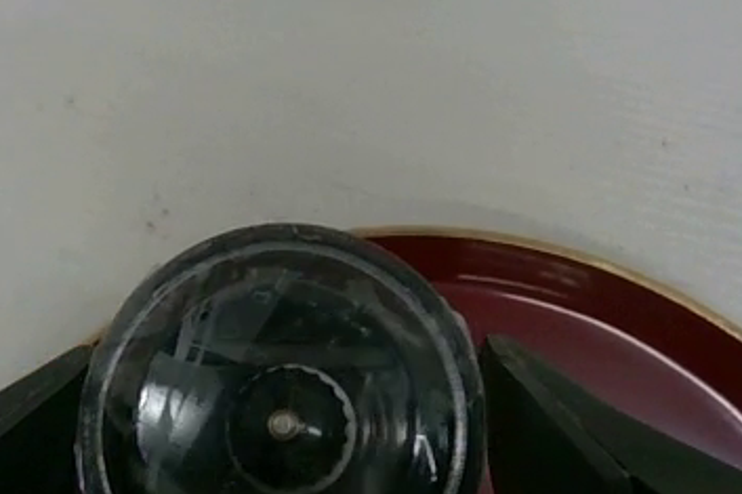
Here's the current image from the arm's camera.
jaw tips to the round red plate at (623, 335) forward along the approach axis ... 5.7 cm
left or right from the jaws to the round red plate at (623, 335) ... Right
